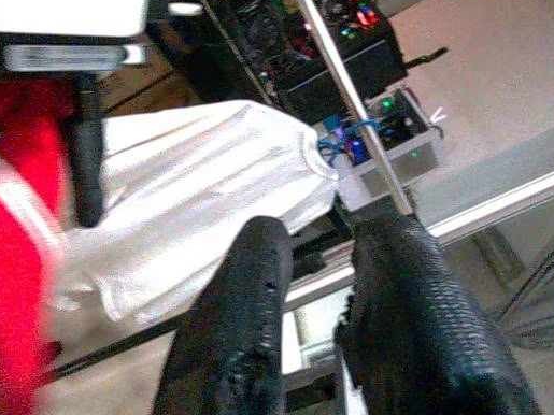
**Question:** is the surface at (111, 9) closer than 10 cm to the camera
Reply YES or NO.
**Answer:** NO.

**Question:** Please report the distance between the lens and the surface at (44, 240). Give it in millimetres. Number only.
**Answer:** 183

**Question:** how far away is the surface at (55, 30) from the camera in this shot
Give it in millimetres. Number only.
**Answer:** 126

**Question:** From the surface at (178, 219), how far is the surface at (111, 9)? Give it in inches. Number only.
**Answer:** 22.5

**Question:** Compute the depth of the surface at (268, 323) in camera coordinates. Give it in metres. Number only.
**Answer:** 0.065

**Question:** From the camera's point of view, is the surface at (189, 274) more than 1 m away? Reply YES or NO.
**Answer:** NO.

